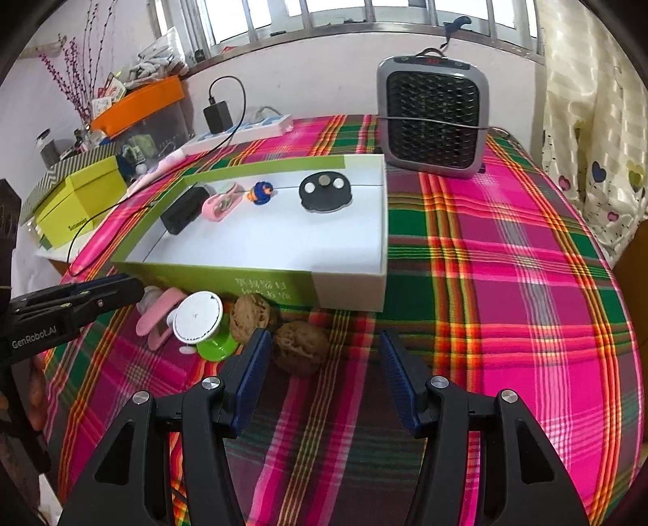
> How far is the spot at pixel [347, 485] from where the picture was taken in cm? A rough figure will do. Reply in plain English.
That's 9cm.
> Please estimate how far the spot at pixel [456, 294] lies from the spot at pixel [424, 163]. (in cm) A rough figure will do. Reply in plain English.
That's roughly 15cm.
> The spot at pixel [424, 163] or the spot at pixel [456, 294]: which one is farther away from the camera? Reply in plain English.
It's the spot at pixel [424, 163].
